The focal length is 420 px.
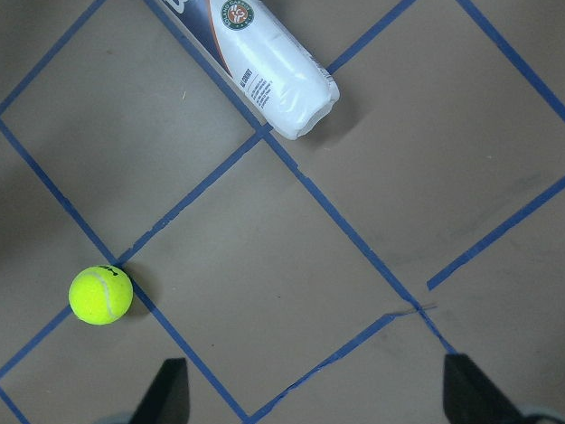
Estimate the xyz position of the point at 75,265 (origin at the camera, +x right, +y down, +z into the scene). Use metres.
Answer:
(-0.255, 0.066, 0.514)

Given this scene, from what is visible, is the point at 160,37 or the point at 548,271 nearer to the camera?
the point at 548,271

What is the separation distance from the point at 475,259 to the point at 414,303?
7.9 centimetres

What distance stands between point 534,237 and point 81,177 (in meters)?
0.51

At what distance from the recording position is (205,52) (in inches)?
18.38

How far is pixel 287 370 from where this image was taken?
19.09 inches

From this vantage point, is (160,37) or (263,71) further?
(160,37)

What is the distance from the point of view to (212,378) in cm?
50.0

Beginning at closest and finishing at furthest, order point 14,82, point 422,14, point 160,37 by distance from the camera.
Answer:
point 422,14 < point 160,37 < point 14,82

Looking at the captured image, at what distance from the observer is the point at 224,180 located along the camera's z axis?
47.5cm

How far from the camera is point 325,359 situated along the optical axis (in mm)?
477

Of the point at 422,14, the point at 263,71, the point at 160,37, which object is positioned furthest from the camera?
the point at 160,37

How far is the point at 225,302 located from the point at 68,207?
0.22 meters

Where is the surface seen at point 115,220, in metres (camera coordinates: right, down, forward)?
(-0.200, 0.010, 0.500)

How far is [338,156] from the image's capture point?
45.4 centimetres

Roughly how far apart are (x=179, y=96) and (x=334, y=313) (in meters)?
0.30

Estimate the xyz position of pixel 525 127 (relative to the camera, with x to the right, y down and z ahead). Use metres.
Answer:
(0.245, -0.085, 0.423)

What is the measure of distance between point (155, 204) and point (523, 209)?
0.40 meters

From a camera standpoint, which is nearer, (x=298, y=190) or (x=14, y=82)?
(x=298, y=190)

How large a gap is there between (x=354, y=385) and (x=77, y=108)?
45.6 centimetres

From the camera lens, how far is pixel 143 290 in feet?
1.65

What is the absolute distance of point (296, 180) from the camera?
1.519 ft

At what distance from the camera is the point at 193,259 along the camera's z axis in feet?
1.61
